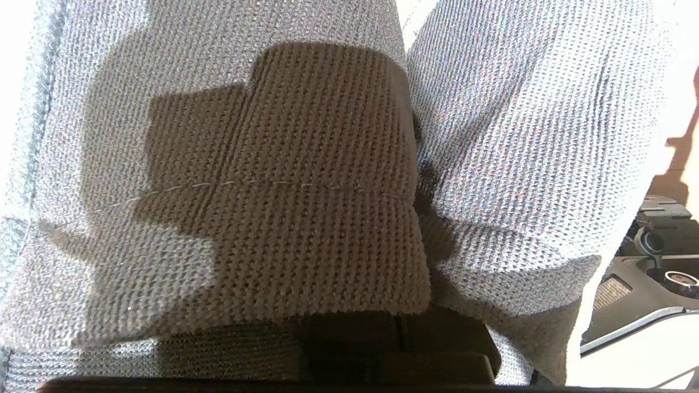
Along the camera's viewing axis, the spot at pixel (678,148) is 45 centimetres out.
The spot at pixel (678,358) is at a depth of 27 centimetres.
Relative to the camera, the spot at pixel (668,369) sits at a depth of 27 centimetres.
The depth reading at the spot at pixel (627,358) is 27 centimetres.
